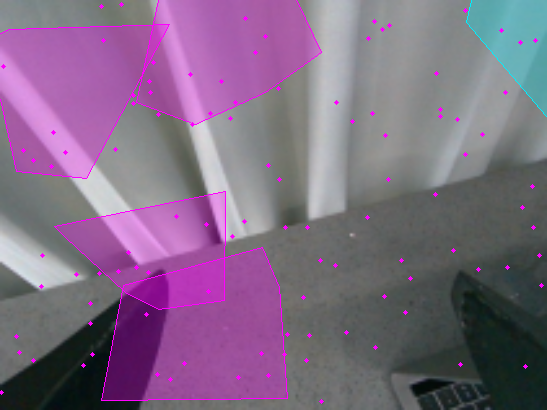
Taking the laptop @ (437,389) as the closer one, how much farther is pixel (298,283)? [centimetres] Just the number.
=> 10.6
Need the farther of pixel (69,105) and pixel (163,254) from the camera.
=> pixel (163,254)
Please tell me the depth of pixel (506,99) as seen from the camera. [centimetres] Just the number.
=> 41.3
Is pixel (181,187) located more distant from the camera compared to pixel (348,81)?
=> yep
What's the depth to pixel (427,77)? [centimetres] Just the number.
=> 41.2
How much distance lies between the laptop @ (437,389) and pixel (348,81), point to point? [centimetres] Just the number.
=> 30.4
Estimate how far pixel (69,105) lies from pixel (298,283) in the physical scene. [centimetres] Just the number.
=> 30.5
